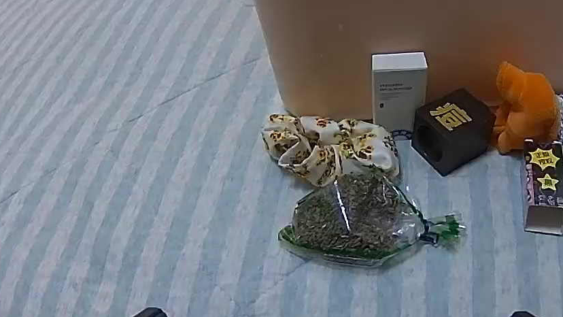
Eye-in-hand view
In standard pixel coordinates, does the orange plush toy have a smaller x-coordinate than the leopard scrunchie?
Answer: no
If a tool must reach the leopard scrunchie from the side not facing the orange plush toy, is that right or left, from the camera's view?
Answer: left
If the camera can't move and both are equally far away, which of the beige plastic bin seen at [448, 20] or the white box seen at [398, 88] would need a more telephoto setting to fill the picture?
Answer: the white box
